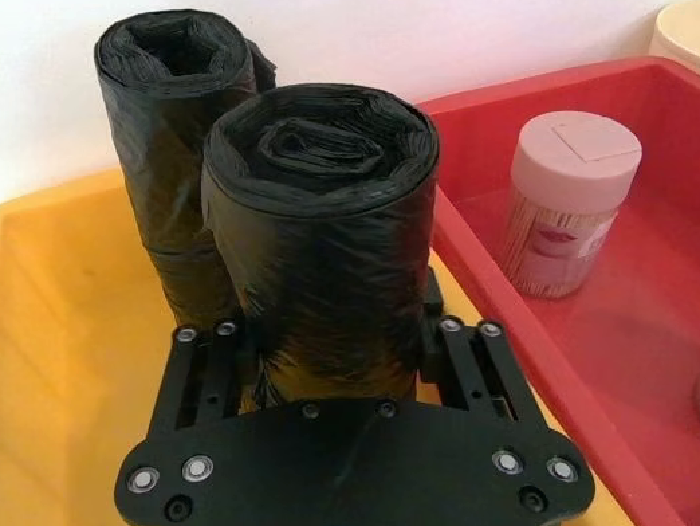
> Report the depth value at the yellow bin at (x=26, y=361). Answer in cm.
about 21.1 cm
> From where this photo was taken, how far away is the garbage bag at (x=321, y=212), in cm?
about 10.3 cm
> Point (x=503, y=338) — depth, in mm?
about 149 mm
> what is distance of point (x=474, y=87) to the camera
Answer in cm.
about 32.6 cm
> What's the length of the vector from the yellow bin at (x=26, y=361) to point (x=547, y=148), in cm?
about 23.6 cm
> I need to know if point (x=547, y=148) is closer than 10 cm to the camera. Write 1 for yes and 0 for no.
0
